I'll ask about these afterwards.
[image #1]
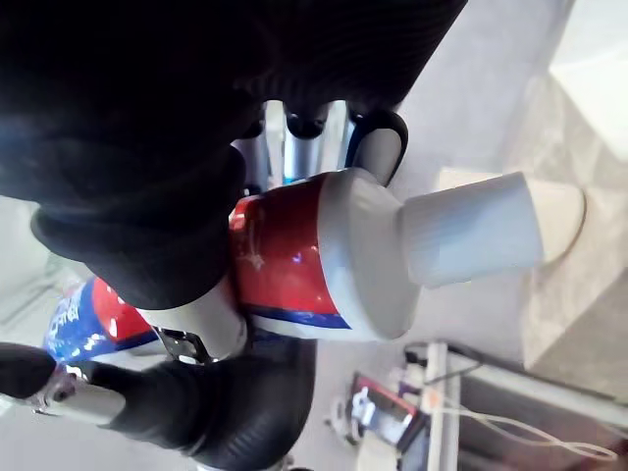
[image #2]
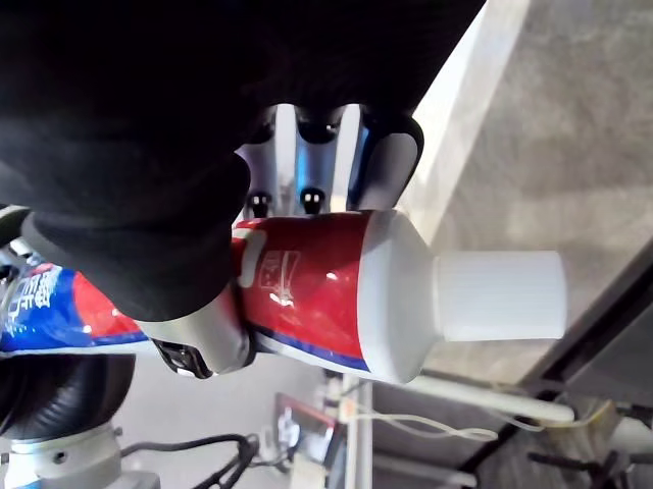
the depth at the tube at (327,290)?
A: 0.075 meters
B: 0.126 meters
A
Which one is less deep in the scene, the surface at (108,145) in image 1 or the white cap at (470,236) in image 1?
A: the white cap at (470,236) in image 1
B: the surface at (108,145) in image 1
B
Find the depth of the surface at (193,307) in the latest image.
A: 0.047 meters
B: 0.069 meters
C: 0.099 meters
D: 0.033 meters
B
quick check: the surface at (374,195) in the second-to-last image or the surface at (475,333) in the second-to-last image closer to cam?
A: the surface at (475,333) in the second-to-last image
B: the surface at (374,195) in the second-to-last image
B
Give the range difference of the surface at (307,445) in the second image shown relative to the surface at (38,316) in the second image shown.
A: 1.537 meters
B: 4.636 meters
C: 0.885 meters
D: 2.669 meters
C
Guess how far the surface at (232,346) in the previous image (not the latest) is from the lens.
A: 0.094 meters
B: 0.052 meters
A
